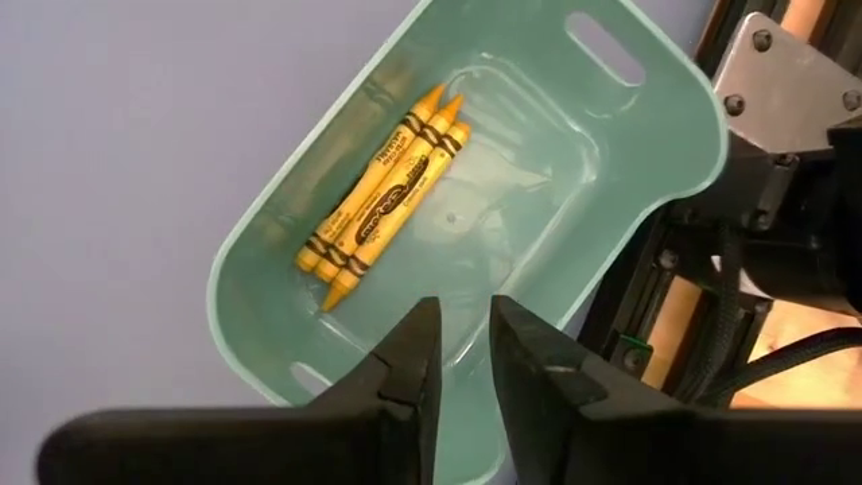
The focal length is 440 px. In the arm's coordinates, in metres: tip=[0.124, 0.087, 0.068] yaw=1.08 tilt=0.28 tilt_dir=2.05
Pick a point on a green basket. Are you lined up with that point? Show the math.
Green basket: pixel (594, 146)
Going straight down, the gripper lands at: (427, 261)
Error right in the picture ≈ 0.071 m
Error up in the picture ≈ 0.048 m
Picture right, in the arm's axes = (cos(yaw), sin(yaw)) = (cos(1.08), sin(1.08)) = (0.471, 0.882)
Picture up, in the arm's axes = (-sin(yaw), cos(yaw)) = (-0.882, 0.471)
Move = error right × picture right + error up × picture up = 0.071 × (0.471, 0.882) + 0.048 × (-0.882, 0.471) = (-0.009, 0.085) m
Goal = tip + move = (0.124, 0.087) + (-0.009, 0.085) = (0.115, 0.172) m
Length of the move = √((-0.009)² + 0.085²) = 0.085 m
Lined up (within 0.02 m)? 0.085 ≥ 0.02, so no
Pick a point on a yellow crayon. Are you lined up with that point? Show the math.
Yellow crayon: pixel (393, 148)
Going straight down, the gripper lands at: (427, 261)
Error right in the picture ≈ -0.014 m
Error up in the picture ≈ 0.046 m
Picture right, in the arm's axes = (cos(yaw), sin(yaw)) = (cos(1.08), sin(1.08)) = (0.471, 0.882)
Picture up, in the arm's axes = (-sin(yaw), cos(yaw)) = (-0.882, 0.471)
Move = error right × picture right + error up × picture up = -0.014 × (0.471, 0.882) + 0.046 × (-0.882, 0.471) = (-0.047, 0.009) m
Goal = tip + move = (0.124, 0.087) + (-0.047, 0.009) = (0.077, 0.096) m
Length of the move = √((-0.047)² + 0.009²) = 0.048 m
Lined up (within 0.02 m)? 0.048 ≥ 0.02, so no
